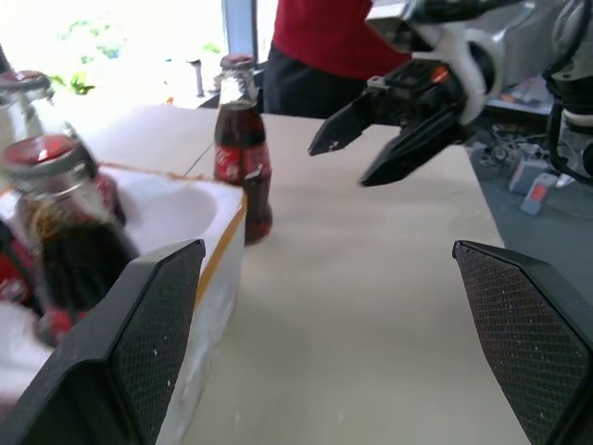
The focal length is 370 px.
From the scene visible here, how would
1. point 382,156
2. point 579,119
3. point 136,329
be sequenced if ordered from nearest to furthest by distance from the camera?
point 136,329
point 382,156
point 579,119

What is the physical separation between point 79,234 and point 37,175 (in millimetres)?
32

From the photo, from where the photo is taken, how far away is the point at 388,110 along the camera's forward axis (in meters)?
0.285

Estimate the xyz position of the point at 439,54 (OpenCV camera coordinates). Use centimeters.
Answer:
(9.7, -11.5, 24.5)

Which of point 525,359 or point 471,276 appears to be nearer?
point 525,359

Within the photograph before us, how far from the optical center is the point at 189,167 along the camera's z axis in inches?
20.04

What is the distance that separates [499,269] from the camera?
0.081m

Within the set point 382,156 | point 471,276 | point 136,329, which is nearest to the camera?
point 136,329

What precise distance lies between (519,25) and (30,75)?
0.321 m

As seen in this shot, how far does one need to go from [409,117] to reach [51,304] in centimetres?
25.1

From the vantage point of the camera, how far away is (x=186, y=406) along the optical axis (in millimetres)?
225

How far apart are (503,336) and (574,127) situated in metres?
0.343

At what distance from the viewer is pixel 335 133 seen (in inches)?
11.73

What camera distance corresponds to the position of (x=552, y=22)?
0.265 metres

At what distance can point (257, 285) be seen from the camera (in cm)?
33.5

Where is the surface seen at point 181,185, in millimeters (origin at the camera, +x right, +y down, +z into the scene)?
(-90, -30, 286)

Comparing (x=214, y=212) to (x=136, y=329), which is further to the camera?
(x=214, y=212)

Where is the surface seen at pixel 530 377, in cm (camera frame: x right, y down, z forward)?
(4.5, 3.0, 6.9)

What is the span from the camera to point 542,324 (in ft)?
0.219

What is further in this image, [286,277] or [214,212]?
[286,277]

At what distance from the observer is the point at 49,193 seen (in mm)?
154

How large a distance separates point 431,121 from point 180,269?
7.96 inches

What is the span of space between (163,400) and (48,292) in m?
0.136
